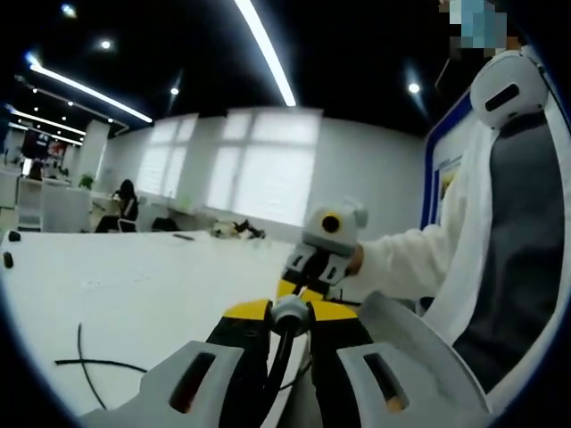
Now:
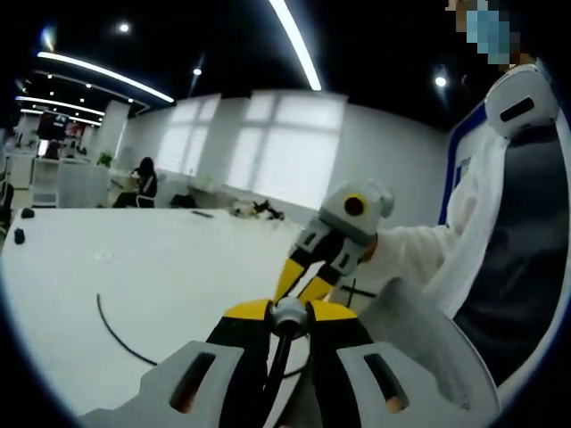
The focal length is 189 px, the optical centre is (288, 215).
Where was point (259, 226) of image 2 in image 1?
[240, 246]
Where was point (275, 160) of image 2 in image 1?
[253, 179]
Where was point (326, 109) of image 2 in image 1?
[302, 124]
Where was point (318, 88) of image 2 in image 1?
[293, 104]
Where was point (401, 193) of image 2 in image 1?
[379, 204]
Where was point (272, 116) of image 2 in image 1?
[249, 134]
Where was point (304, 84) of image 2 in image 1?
[279, 100]
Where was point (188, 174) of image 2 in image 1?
[168, 196]
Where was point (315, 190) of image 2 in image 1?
[294, 207]
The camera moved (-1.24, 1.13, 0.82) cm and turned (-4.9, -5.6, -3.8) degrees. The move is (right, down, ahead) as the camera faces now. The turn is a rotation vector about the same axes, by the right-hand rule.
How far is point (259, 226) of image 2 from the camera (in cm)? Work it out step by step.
Match in image 1: (240, 246)
Lens distortion: small
Without the rotation = (240, 246) rotated by (4.9, 5.6, 3.8) degrees = (258, 227)
Disparity in x = 258 - 259 = -1 px, too small to triangulate
Depth by eye ≈ 151.6 cm
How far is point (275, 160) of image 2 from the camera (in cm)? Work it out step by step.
Match in image 1: (253, 179)
Lens distortion: small
Without the rotation = (253, 179) rotated by (4.9, 5.6, 3.8) degrees = (274, 161)
Disparity in x = 274 - 275 = -1 px, too small to triangulate
Depth by eye ≈ 267.1 cm
